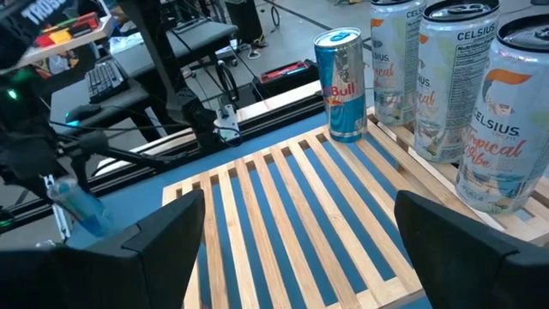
- Compute the distance along the gripper's forward axis from the finger tips to the black-topped can at (506, 157). No need to be exact. Use a full sentence.
- Along where the gripper points, the separation between its tips and the black-topped can at (506, 157) is 10 centimetres.
- From the wrist camera, does the white can at (458, 29) show up left or right of the gripper? Use a full sentence.
- Compared with the jaws, the white can at (458, 29) is off to the right.
- From the wrist camera view, how far is the slim blue-and-silver Red Bull can at (338, 44) from the fingertips? No need to be exact. Reply in plain English.
- Straight-line range from the fingertips to the slim blue-and-silver Red Bull can at (338, 44): 23 centimetres.
